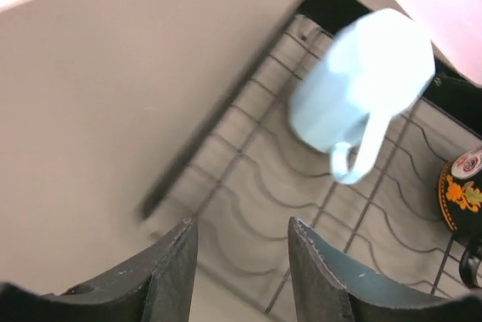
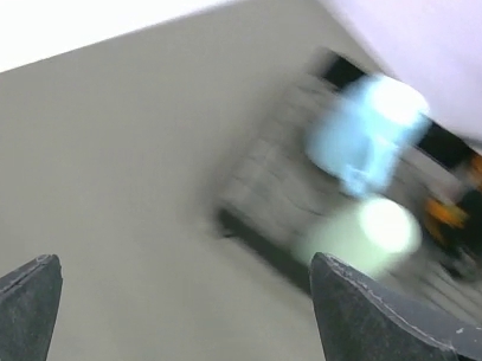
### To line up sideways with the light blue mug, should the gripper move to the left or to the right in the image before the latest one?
Right

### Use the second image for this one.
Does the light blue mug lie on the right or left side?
Right

